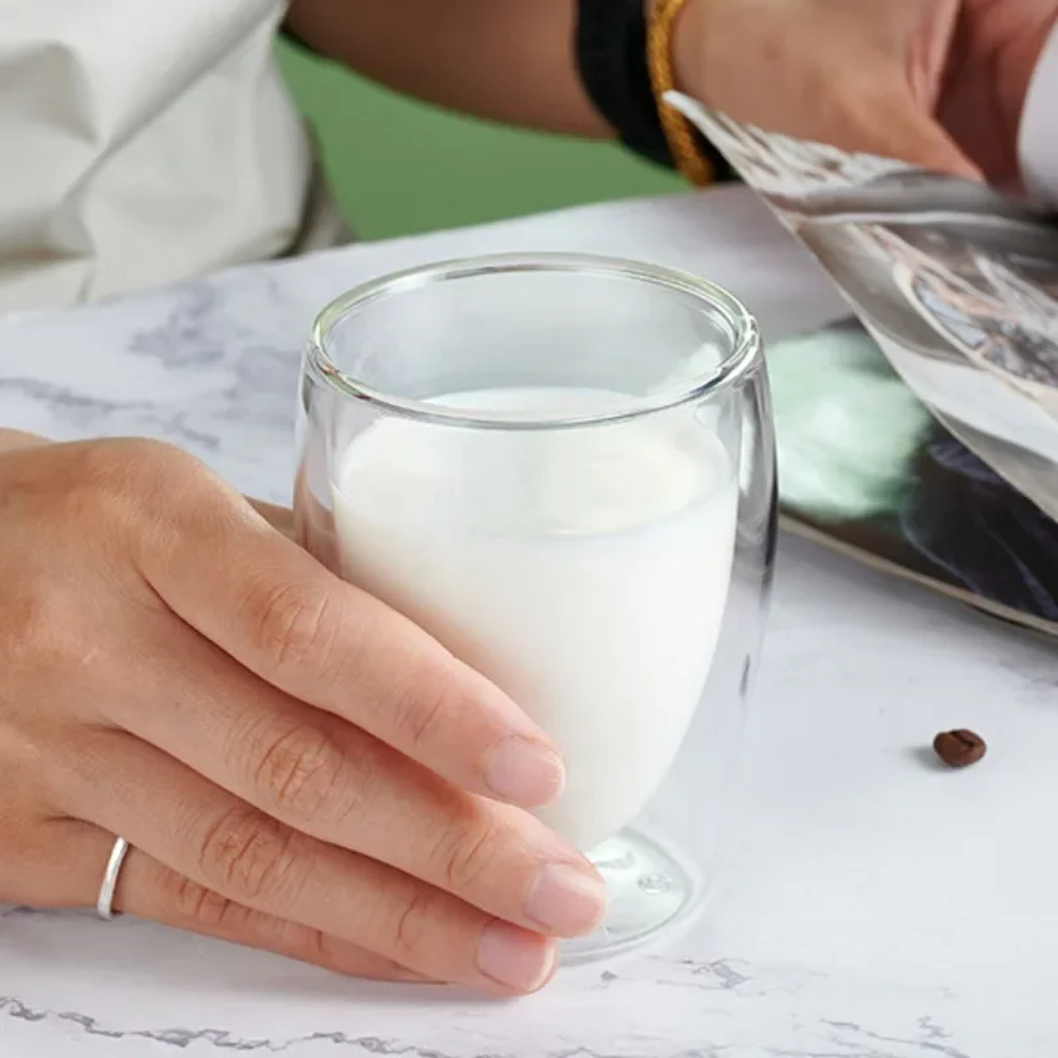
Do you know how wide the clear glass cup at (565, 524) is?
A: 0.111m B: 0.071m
B
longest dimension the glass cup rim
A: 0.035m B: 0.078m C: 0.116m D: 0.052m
B
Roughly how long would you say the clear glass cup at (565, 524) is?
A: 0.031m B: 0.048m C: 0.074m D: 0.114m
D
